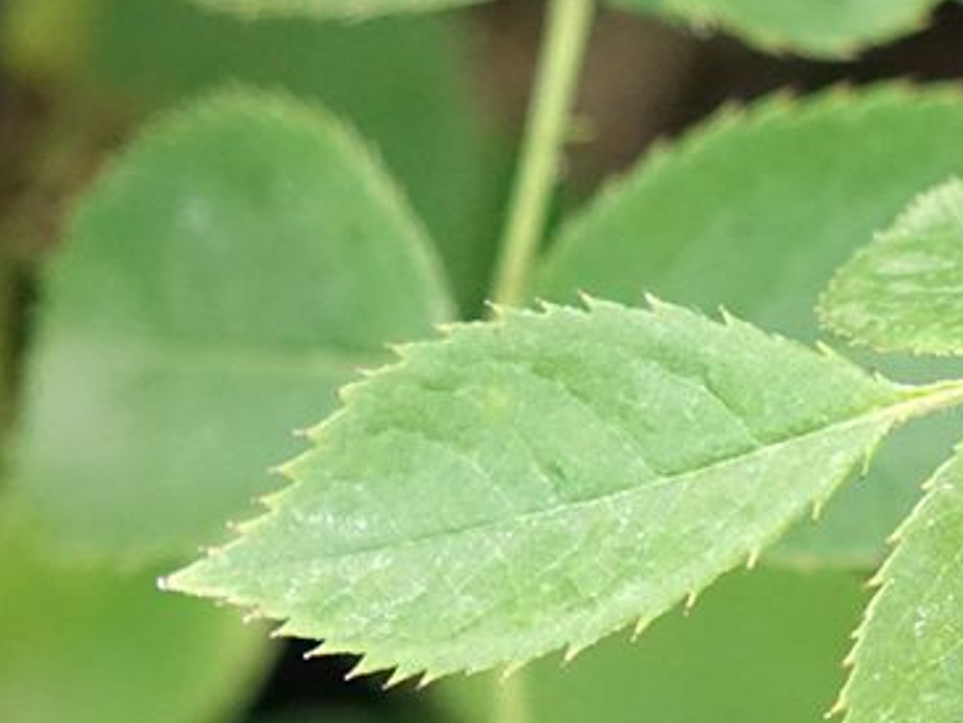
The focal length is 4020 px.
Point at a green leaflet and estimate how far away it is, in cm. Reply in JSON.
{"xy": [547, 486], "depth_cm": 21.5}
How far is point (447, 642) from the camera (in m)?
0.212
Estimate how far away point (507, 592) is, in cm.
21.3
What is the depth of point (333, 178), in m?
0.270
